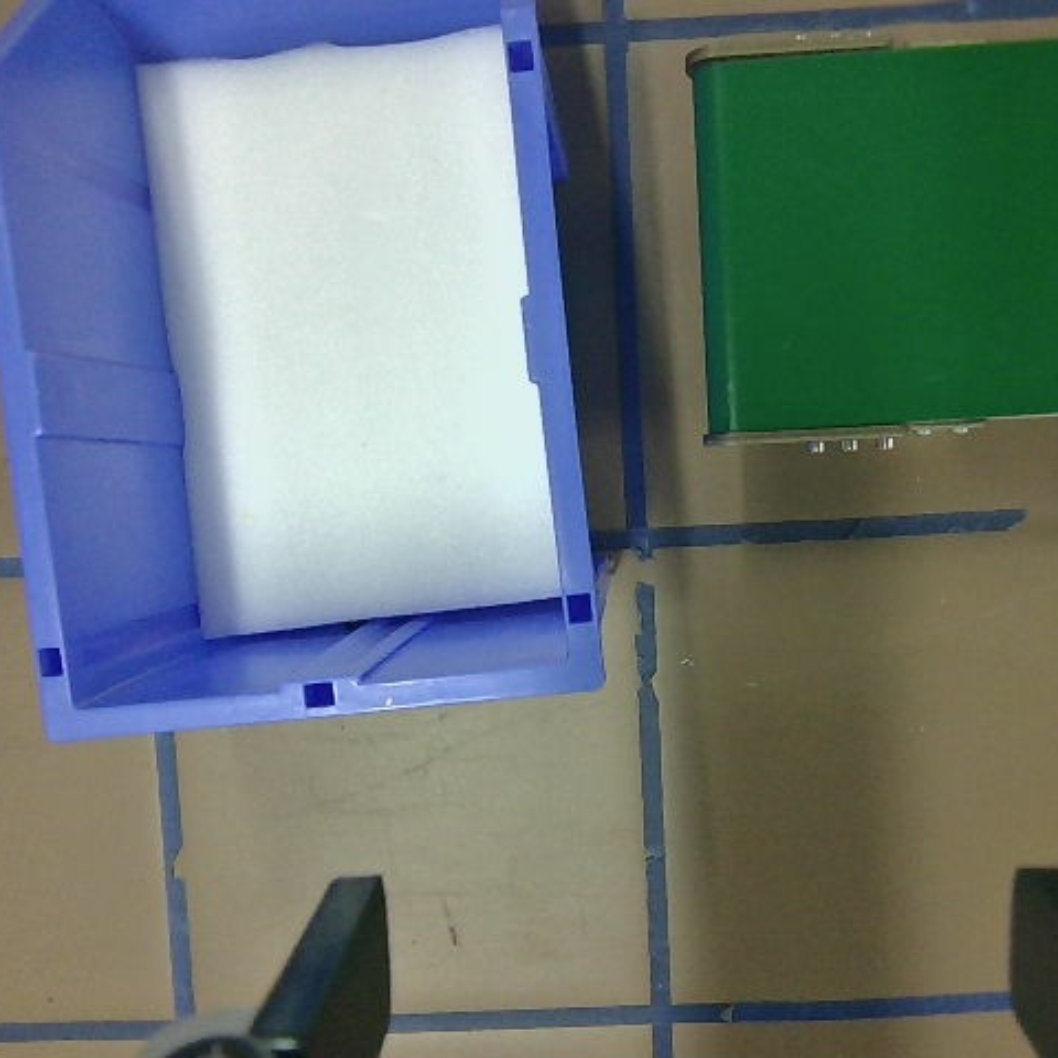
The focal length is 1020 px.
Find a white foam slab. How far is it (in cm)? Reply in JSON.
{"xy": [333, 186], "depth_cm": 44.6}
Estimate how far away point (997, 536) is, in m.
0.484
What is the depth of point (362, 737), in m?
0.503
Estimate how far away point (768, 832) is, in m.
0.499
